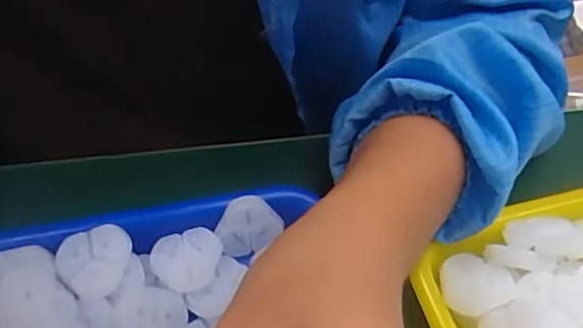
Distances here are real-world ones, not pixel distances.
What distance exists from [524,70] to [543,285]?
0.110 metres

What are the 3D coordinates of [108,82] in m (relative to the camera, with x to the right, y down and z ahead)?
(-0.117, -0.052, 0.372)

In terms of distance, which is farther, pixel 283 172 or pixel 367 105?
pixel 283 172

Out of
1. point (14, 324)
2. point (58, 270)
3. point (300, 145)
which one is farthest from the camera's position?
point (300, 145)

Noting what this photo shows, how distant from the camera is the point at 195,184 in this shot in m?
0.411

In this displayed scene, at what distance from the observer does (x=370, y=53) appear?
346 mm

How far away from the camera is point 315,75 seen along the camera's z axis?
1.176 ft

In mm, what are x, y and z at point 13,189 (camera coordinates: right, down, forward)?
(-178, 17, 373)

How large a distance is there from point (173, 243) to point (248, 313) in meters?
0.116

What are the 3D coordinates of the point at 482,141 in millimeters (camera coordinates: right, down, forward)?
(92, -11, 281)

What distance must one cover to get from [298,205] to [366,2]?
0.376 ft

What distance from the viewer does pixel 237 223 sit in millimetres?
313

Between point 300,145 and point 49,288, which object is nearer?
point 49,288

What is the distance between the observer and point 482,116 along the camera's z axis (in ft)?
0.946

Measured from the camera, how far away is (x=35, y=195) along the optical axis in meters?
0.379

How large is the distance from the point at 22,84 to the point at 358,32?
0.201 meters

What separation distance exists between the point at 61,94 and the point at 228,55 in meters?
0.107

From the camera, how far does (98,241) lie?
295mm

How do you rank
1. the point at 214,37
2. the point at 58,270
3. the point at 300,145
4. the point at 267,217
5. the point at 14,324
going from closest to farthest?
the point at 14,324, the point at 58,270, the point at 267,217, the point at 214,37, the point at 300,145

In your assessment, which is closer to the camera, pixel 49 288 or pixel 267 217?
pixel 49 288

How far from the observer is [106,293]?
287 millimetres

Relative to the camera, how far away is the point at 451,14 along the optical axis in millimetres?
335

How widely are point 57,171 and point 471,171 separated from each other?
0.859 feet
